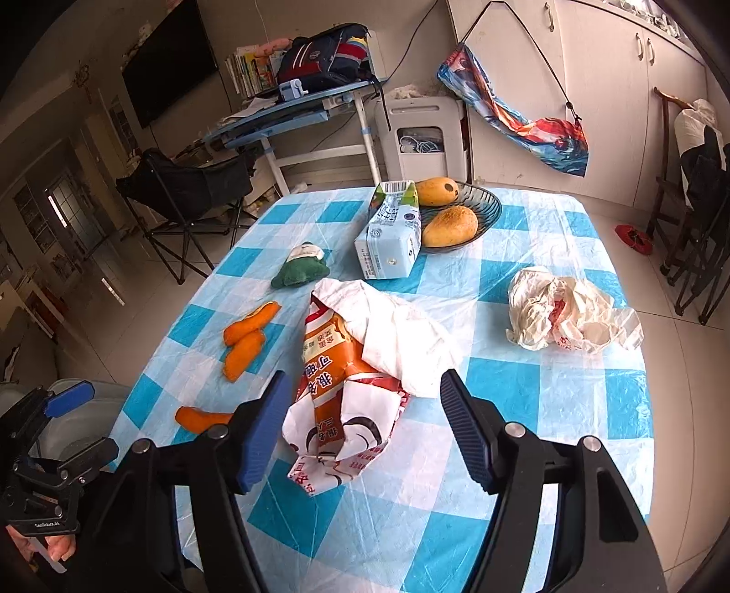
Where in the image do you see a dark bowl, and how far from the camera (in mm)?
[483,205], 298 mm

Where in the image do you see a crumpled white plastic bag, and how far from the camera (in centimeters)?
[570,314], 16.0 centimeters

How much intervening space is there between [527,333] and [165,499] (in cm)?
20.3

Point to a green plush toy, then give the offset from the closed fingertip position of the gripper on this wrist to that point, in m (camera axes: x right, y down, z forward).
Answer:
[303, 269], offset (-0.062, -0.072, 0.141)

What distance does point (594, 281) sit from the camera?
19.9cm

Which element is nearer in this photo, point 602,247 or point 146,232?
point 602,247

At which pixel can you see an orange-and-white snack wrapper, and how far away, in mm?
(351, 388), 151 mm

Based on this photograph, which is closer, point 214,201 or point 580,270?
point 580,270

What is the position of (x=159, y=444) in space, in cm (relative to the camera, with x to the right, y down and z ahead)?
(-19.2, 12.9, 18.5)

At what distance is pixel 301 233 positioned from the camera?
0.363 meters

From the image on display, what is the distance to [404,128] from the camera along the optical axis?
0.990m

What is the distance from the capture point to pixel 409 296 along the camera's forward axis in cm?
24.7

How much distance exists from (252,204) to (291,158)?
0.346m

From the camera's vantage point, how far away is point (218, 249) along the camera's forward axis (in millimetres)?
1342

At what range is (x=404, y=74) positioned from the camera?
3.076ft

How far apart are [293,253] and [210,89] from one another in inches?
74.63

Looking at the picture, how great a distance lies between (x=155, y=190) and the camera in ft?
2.468

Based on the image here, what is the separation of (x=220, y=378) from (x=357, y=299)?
5.90 inches

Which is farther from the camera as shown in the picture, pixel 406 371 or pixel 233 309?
pixel 233 309

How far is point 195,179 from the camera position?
0.806 m

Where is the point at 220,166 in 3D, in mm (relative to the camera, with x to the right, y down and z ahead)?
(-544, -523, 857)

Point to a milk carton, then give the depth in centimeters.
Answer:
(392,232), 22.6 centimeters
